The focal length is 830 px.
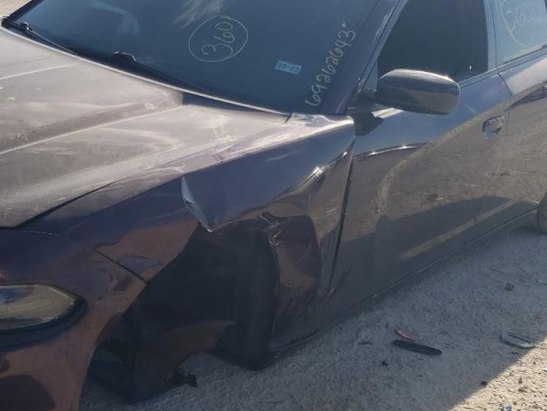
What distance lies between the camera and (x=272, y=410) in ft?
9.91

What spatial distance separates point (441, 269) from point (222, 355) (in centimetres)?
159

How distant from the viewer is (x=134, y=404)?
279 centimetres

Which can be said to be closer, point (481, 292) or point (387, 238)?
point (387, 238)

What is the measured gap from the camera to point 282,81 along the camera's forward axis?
3.02m

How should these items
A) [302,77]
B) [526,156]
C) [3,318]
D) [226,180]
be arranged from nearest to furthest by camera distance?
1. [3,318]
2. [226,180]
3. [302,77]
4. [526,156]

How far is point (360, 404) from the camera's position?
10.4 ft

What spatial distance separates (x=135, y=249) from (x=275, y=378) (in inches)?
50.9

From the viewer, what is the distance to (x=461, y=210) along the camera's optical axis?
3.80 metres

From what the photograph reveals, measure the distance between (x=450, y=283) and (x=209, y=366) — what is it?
1.66 m

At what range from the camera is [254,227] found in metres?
2.54

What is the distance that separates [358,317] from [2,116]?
6.60ft

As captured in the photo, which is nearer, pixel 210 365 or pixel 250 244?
pixel 250 244

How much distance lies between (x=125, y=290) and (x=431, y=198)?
68.6 inches

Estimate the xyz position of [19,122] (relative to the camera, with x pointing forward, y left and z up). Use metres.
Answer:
(2.45, 0.78, 0.25)

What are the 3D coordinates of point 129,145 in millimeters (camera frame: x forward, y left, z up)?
(2390, 423, 176)

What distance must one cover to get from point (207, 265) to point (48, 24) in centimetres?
150

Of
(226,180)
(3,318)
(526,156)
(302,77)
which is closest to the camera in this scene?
(3,318)

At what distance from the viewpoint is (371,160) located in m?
3.03

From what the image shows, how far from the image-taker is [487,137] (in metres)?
3.78

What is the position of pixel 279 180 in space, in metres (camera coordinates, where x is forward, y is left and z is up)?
(2.57, -0.02, 0.08)

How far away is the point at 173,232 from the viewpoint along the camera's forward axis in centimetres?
222

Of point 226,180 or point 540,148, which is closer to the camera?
point 226,180
